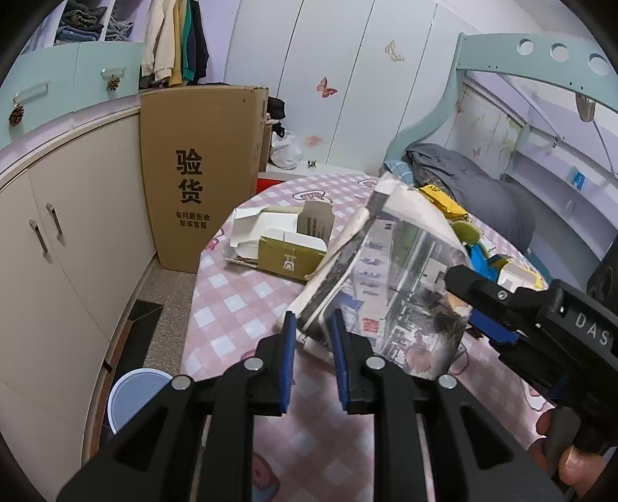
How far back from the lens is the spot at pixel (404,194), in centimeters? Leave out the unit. 16.2
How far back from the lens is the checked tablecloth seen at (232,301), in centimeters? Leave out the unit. 15.0
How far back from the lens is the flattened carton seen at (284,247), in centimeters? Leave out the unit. 16.1
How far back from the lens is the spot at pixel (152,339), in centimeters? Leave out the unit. 73.4
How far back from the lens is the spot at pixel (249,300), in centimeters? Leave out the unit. 15.5
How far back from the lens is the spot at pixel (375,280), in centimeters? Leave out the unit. 13.4
